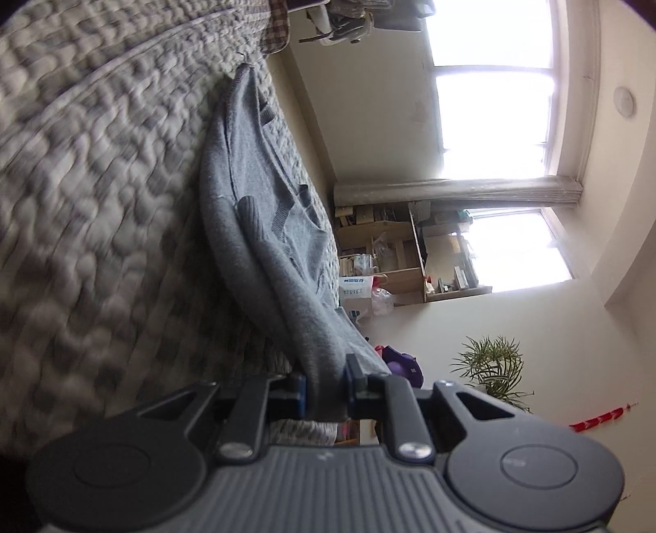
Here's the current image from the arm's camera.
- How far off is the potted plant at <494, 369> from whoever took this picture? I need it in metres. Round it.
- 1.60m
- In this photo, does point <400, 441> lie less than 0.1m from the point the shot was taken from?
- yes
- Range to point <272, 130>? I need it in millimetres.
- 395mm
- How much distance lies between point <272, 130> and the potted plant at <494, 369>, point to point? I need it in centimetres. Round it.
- 178cm
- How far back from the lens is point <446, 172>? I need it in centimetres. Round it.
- 251cm
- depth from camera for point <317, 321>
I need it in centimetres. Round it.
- 14cm
